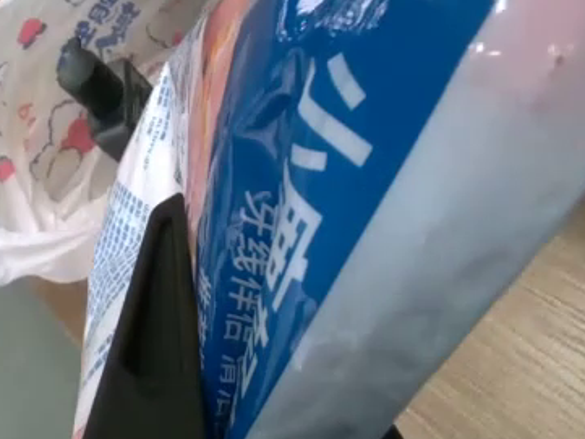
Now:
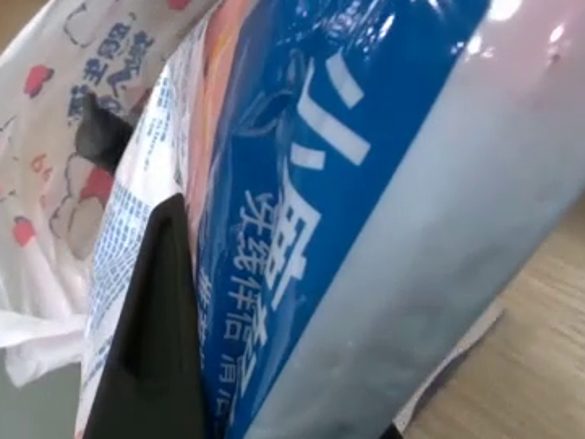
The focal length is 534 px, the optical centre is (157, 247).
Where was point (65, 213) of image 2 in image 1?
[45, 159]
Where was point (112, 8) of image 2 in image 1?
out of view
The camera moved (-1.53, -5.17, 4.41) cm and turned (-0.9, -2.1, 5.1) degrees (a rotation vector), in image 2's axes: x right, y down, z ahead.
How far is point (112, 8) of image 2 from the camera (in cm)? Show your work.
Match in image 1: out of view, so can't triangulate
Depth ≈ 35.5 cm
